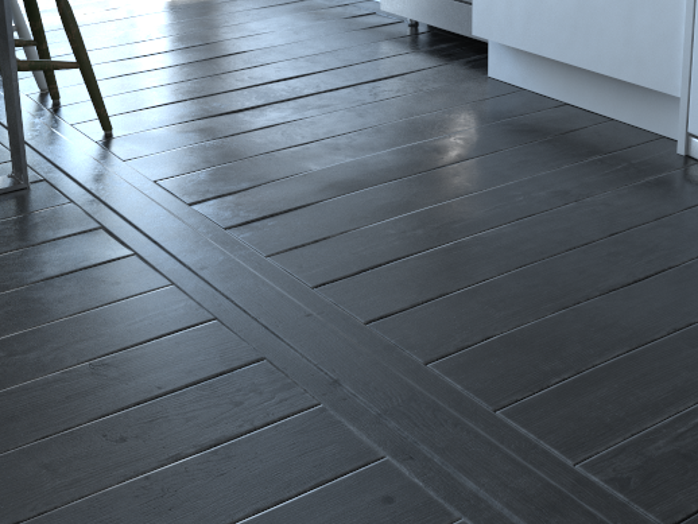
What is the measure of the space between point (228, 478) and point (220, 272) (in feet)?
2.18

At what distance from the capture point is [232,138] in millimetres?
3113

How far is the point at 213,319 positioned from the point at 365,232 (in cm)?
47

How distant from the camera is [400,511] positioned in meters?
1.72

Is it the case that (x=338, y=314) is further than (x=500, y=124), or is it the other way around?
(x=500, y=124)

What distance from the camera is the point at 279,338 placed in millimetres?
2146

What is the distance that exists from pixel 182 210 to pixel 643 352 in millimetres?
1084

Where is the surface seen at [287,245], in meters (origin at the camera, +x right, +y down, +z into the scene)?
(-0.13, -0.04, 2.50)

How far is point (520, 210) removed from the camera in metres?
2.64

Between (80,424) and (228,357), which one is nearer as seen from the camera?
(80,424)

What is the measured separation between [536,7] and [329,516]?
1.91m

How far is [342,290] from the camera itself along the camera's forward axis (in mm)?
2319

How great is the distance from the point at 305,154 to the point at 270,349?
972 mm

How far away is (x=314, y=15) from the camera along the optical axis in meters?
4.31

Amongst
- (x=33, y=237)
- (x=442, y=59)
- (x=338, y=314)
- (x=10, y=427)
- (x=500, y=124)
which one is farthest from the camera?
(x=442, y=59)

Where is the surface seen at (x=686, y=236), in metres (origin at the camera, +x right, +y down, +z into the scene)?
(0.70, -0.06, 2.51)

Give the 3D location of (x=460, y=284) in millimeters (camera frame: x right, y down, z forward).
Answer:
(214, 41, 2330)

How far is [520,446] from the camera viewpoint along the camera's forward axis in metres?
1.85

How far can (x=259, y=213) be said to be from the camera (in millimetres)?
2652

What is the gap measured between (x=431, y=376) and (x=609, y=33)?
4.49 feet

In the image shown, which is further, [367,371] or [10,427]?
[367,371]

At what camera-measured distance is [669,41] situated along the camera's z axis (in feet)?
9.41

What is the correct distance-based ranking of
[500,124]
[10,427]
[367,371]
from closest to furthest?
[10,427] < [367,371] < [500,124]
